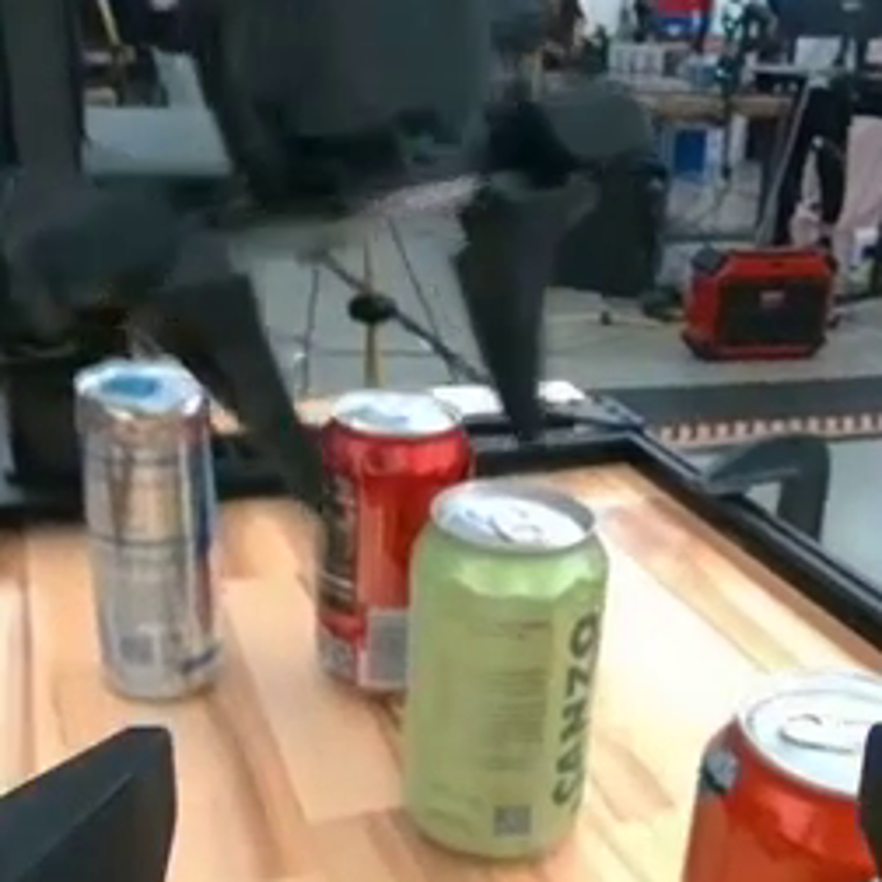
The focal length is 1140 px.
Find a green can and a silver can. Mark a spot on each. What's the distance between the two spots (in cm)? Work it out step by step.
Green can: at (509, 561), depth: about 35.5 cm
Silver can: at (141, 404), depth: about 43.8 cm
Difference in the image plane: about 14.9 cm
Depth difference = 43.8 - 35.5 = 8.3 cm
Distance = sqrt(difference in the image plane^2 + depth difference^2) = sqrt(14.9^2 + 8.3^2) = 17.1 cm
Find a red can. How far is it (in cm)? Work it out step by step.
Pixel: (400, 453)
Edges: (390, 691), (398, 394)
Apparent size = sqrt((398 - 390)^2 + (691 - 394)^2) = 297 px
Actual size: about 12.5 cm
Depth = focal length * actual size / apparent size = 1140 * 12.5 / 297 = 48.0 cm
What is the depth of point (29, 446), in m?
0.644
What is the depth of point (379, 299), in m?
1.413
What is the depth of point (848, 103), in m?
4.206
